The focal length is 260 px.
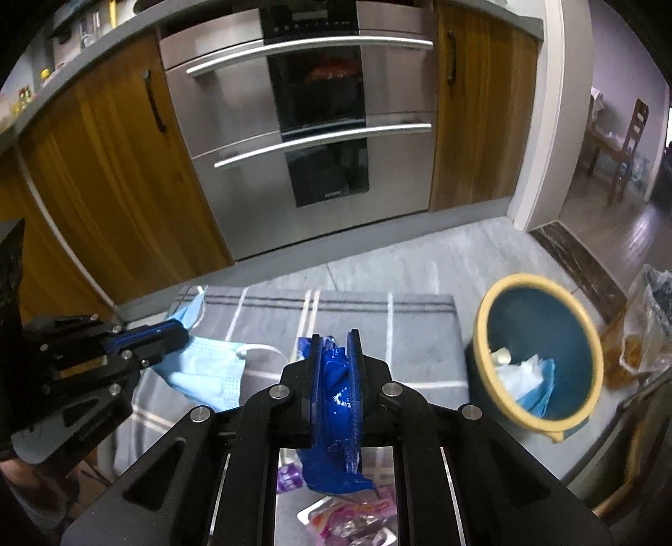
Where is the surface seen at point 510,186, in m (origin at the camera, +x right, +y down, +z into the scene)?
(0.655, -0.343, 0.770)

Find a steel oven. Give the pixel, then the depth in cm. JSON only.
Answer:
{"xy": [319, 139], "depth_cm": 46.9}

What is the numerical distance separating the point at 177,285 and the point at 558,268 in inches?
49.87

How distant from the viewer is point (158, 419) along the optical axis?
27.9 centimetres

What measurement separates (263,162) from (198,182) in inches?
5.98

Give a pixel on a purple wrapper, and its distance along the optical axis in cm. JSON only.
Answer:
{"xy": [288, 479], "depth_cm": 21.4}

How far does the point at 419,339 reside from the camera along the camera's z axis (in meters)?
0.341

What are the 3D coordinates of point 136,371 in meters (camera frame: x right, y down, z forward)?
(-0.113, 0.053, 0.107)

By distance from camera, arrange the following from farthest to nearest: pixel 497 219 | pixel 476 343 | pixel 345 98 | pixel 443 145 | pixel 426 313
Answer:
pixel 497 219 → pixel 443 145 → pixel 345 98 → pixel 426 313 → pixel 476 343

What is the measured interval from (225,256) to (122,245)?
299 millimetres

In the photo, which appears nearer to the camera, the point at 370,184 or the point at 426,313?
the point at 426,313

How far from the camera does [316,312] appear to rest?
0.392m

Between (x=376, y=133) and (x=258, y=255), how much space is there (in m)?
0.436

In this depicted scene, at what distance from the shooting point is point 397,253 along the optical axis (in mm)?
791

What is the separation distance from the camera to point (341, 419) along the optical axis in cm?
9.3

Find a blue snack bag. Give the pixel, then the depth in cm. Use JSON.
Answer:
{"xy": [336, 403], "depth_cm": 9.6}

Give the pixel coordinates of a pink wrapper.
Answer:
(353, 521)

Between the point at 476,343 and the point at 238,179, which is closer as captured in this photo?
the point at 476,343

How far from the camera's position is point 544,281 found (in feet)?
1.093

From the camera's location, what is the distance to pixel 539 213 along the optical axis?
0.758 metres

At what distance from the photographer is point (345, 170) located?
580mm
